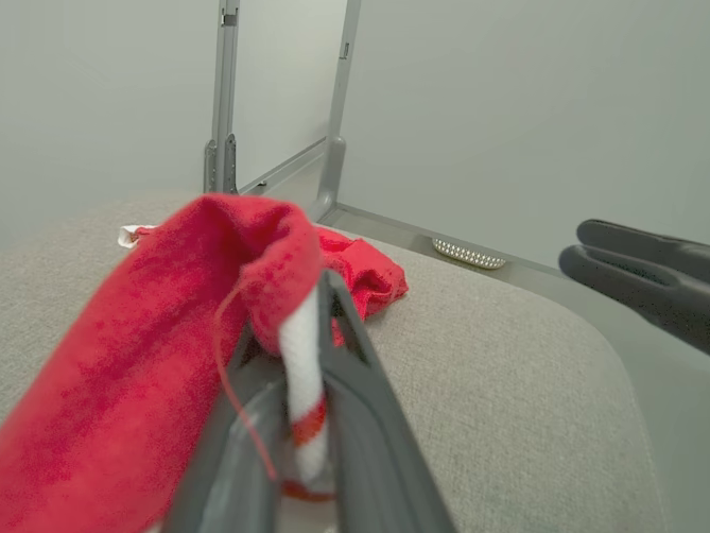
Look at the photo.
**Looking at this photo, what's the depth of the spot at (447,85) (millimeters)?**
967 millimeters.

**Work out how far the spot at (601,11) is from the spot at (76,62). Use millimeters.**
828 millimeters.

**Which is at a greater distance from the camera, the spot at (500,324) or the spot at (601,11)?**
The spot at (601,11).

**farther from camera: the spot at (166,78) or the spot at (558,385)?**
The spot at (166,78).

**Check which of the spot at (39,338) and the spot at (76,62) is farther from the camera.**
The spot at (76,62).

**Estimate the real-world distance between the spot at (39,338) and the spot at (447,85). Use millimeters.**
845 millimeters.

